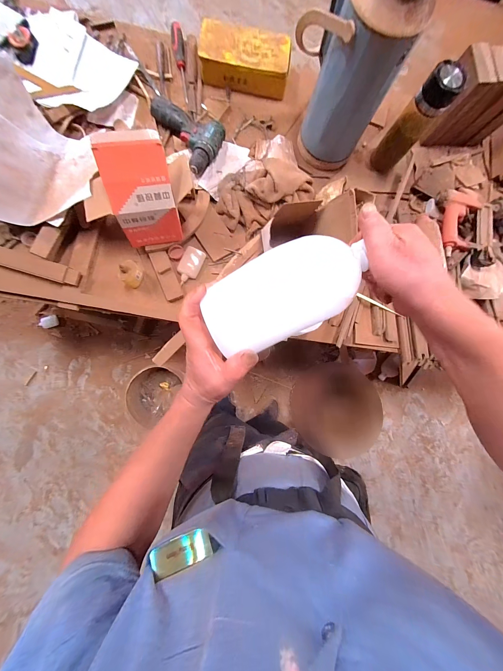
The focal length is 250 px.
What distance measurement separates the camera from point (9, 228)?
0.571 metres

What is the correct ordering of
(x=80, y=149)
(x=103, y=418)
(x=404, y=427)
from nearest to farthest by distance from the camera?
1. (x=80, y=149)
2. (x=103, y=418)
3. (x=404, y=427)

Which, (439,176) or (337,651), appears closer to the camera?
(337,651)

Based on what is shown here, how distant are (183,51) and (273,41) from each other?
0.239 metres

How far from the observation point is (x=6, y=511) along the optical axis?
1075 millimetres

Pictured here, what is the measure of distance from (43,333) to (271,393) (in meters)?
1.145

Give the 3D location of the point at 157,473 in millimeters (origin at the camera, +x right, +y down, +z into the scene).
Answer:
(-115, 169, 306)

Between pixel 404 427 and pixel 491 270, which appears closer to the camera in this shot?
pixel 491 270

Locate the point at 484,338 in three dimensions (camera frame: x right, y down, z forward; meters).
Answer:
(0.206, 0.003, 0.221)

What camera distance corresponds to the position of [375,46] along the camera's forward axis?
43.3 cm

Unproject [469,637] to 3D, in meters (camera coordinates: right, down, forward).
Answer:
(0.152, 0.210, 0.173)

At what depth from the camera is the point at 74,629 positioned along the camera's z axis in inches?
8.01

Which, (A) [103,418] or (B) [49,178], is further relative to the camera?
(A) [103,418]

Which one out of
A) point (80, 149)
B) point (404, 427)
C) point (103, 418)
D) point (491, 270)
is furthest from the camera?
point (404, 427)

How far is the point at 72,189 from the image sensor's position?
559 millimetres

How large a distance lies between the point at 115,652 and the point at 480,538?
1.936m

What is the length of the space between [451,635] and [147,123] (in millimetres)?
986

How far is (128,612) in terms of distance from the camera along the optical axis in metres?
0.186

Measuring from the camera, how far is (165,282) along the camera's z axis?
61.5cm

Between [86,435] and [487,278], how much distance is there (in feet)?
5.316

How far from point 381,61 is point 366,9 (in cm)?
7.7

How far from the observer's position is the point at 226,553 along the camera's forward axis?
7.94 inches

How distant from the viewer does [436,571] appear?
1.280 m
